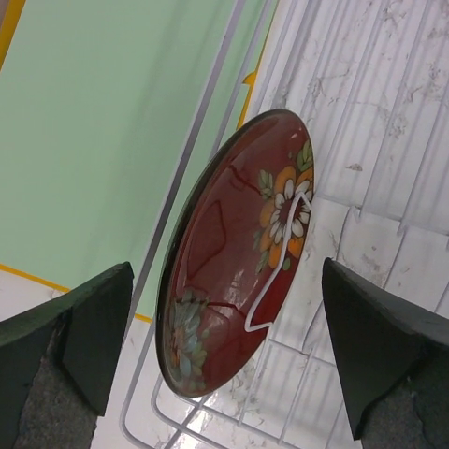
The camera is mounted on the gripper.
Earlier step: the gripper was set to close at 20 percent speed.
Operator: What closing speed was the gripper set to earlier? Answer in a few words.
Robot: 20 percent
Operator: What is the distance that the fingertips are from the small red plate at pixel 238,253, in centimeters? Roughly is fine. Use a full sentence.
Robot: Distance from the claw tips to the small red plate at pixel 238,253 is estimated at 6 cm.
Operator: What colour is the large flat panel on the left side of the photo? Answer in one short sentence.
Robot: The panel is pale green.
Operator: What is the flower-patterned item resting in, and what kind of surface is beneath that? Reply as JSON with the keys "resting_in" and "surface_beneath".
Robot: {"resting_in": "wire rack", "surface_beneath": "white marbled surface"}
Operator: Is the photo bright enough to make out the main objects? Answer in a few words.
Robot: Yes, it's well lit.
